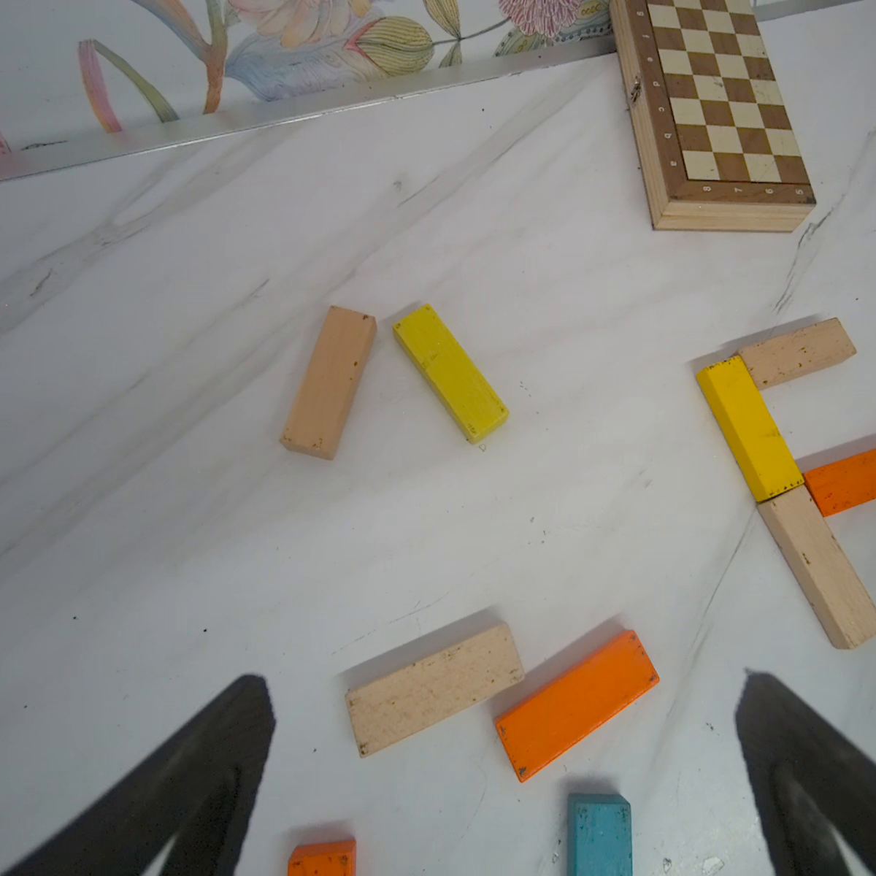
Q1. Report the distance the beige block near (452,679) lies ahead of the fingertips along the gripper's heading. A rough figure will do.
A1. around 110 mm

Q2. I need to center on the beige block near (452,679). Shift left or right?
A2. left

Q3. Is the gripper going to be short of the teal block near (598,813) even after moving 100 mm in the direction it points?
A3. no

Q4. Looking at the gripper, is the teal block near (598,813) off to its left or its right?
A4. right

Q5. Determine the axial distance between the fingertips and the orange block near (555,719). A rough figure will do.
A5. around 101 mm

Q6. If you want to line up with the orange block near (555,719), is it a left or a right move?
A6. right

